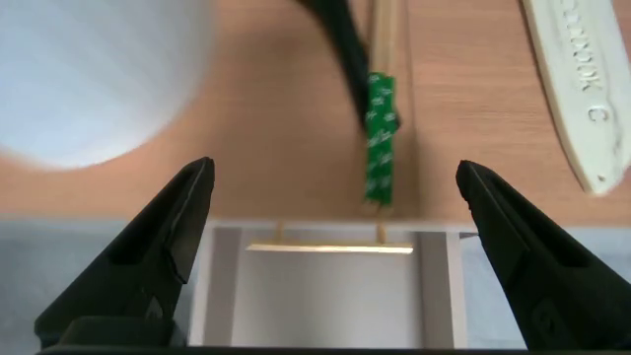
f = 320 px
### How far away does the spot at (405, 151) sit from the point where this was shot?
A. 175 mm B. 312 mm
A

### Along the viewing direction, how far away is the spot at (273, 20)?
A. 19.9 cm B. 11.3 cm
A

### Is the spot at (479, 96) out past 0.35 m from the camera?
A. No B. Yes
A

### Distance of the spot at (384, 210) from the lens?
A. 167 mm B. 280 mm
A

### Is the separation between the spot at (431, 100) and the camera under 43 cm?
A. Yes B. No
A

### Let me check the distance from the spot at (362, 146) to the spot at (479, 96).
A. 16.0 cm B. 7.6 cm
B

